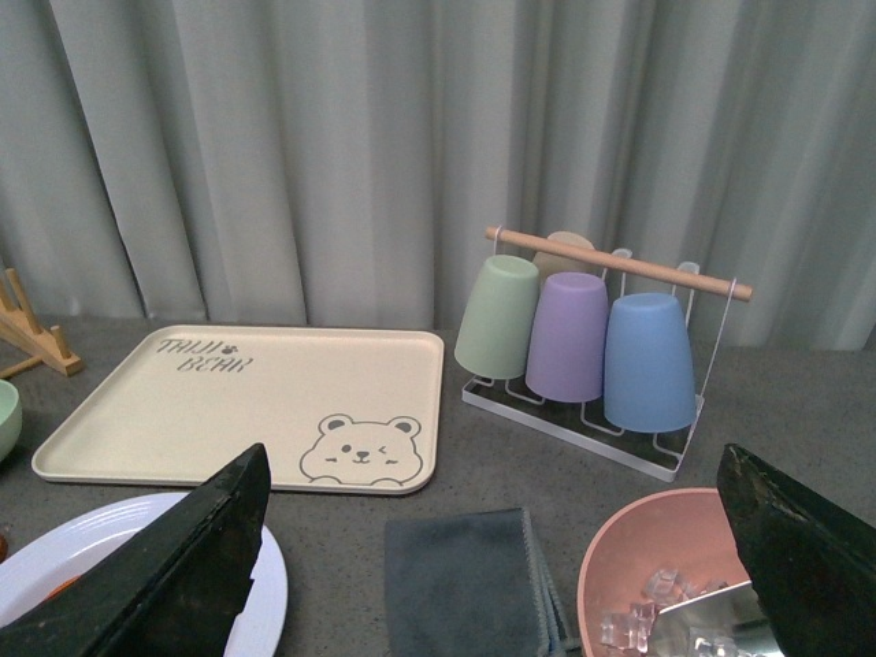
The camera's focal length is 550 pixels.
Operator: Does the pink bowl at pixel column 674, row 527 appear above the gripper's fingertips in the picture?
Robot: No.
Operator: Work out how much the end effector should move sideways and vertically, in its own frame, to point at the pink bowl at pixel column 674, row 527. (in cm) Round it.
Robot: It's 15 cm to the right and 23 cm down.
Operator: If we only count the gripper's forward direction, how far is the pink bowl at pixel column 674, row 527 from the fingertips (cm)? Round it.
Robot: The pink bowl at pixel column 674, row 527: 18 cm.
